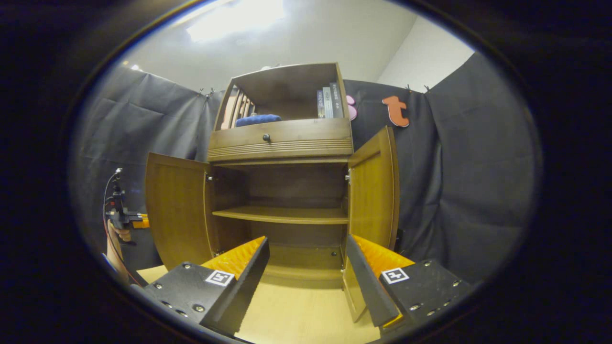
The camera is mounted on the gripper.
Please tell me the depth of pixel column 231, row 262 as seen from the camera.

It's about 9.2 cm away.

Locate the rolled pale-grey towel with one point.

This image doesn't seem to have a rolled pale-grey towel in it.

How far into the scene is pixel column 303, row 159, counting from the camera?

Roughly 47.1 cm from the viewpoint.

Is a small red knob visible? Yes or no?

no

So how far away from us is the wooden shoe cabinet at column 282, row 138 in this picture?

That's 47.9 cm.

